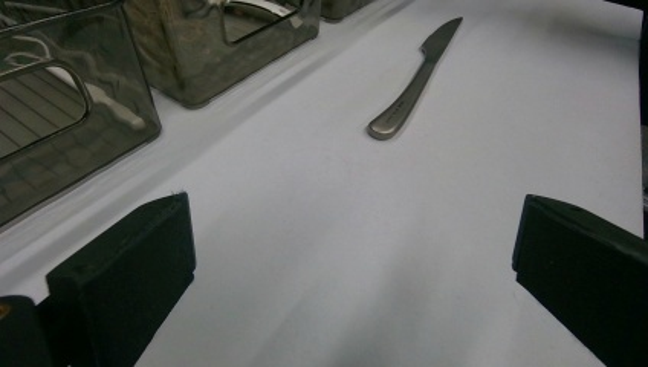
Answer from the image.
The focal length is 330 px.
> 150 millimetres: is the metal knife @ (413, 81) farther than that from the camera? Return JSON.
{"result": true}
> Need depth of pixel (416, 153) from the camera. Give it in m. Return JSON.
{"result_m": 0.214}
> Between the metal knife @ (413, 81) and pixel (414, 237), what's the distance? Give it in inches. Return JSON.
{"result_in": 5.6}
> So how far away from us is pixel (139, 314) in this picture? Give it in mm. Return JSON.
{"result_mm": 67}
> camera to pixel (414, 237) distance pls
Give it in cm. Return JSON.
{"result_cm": 17.3}
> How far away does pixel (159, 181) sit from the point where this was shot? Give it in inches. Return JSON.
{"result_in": 7.1}
